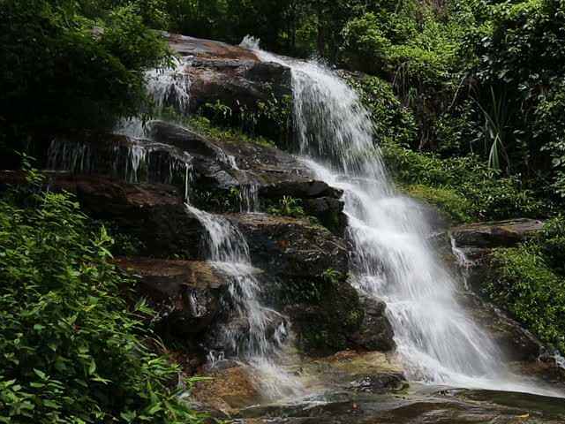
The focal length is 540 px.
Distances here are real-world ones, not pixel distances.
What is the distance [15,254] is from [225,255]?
3829 millimetres

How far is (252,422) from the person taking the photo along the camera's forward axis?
4504 millimetres

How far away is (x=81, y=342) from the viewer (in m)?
3.07

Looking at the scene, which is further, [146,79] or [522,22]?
[522,22]

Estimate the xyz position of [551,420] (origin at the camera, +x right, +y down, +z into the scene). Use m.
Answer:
(2.20, 1.71, 4.39)

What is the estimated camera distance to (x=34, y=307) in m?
3.01

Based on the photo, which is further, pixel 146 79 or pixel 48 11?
pixel 146 79

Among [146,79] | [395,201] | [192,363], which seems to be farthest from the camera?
[395,201]

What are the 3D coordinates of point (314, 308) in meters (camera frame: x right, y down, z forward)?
(0.42, 1.27, 7.10)

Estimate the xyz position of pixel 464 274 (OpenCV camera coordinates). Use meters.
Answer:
(3.16, 1.08, 9.34)

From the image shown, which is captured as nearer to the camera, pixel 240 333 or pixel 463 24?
pixel 240 333

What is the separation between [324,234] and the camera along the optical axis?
25.2ft

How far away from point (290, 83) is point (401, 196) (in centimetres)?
359

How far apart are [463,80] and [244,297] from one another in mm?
10072

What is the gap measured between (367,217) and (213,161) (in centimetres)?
336

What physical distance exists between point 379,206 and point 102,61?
19.5 ft

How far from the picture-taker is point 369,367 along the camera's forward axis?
6341 millimetres

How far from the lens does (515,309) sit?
8524 millimetres

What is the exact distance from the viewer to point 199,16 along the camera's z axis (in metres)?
17.2

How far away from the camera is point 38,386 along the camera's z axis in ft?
8.63

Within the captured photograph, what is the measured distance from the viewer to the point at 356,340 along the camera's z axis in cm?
696

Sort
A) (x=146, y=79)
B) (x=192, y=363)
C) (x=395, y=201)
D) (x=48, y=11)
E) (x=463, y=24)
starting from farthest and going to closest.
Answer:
(x=463, y=24), (x=395, y=201), (x=146, y=79), (x=48, y=11), (x=192, y=363)

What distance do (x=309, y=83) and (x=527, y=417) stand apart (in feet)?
32.1
